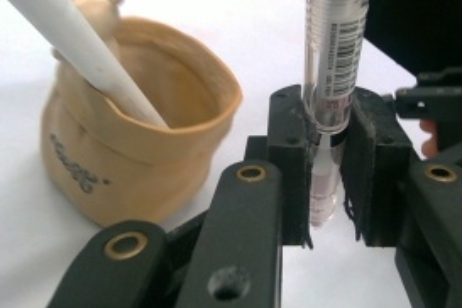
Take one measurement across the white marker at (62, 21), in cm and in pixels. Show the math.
Actual size: about 1.2 cm
Endpoints: (47, 37), (76, 9)
Apparent size = sqrt((76 - 47)^2 + (37 - 9)^2) = 40 px
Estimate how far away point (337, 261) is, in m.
0.220
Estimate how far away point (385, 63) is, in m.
0.477
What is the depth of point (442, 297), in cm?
6.6
